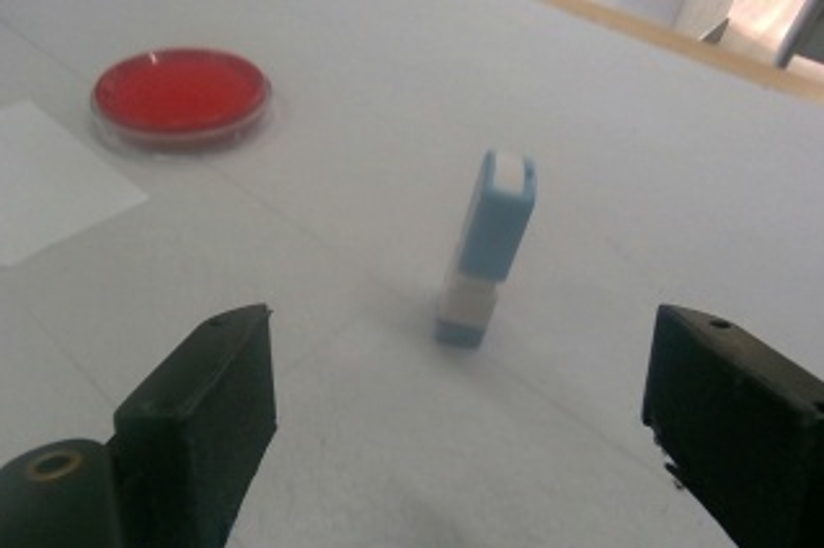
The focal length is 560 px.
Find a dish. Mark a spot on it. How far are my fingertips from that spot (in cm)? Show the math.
Where the fingertips would meet: at (454, 342), depth ≈ 11.2 cm
Dish: at (182, 96), depth ≈ 25.8 cm
Forward = object depth - fingertip depth = 25.8 - 11.2 = 14.6 cm
Right of the fingertips ≈ -11.4 cm
Down from the fingertips ≈ -10.5 cm
Straight-line distance = √(forward² + right² + down²) = √(14.6² + (-11.4)² + (-10.5)²) = 21.3 cm
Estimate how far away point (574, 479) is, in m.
0.161
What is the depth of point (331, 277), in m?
0.206
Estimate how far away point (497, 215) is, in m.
0.150
